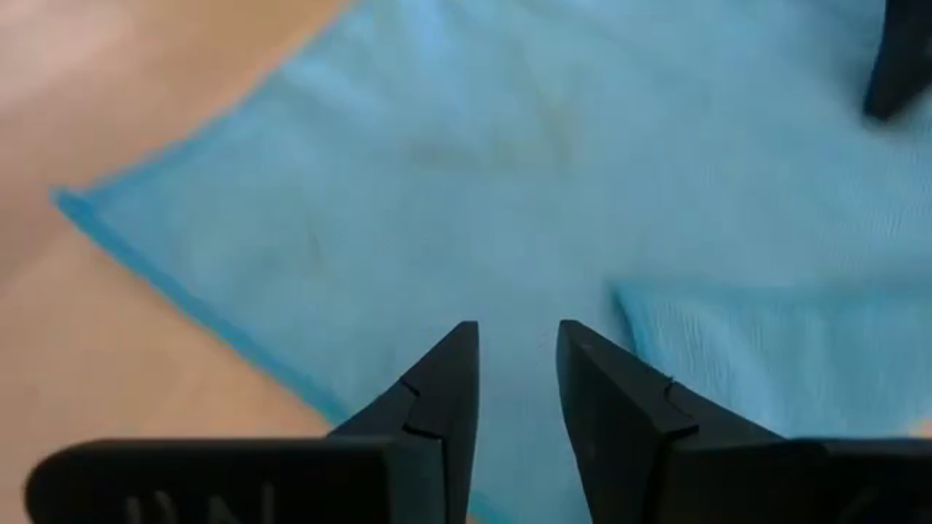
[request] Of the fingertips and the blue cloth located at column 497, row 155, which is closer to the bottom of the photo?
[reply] the fingertips
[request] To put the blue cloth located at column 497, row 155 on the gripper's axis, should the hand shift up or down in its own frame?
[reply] up
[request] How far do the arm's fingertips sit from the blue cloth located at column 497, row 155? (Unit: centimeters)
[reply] 8.8
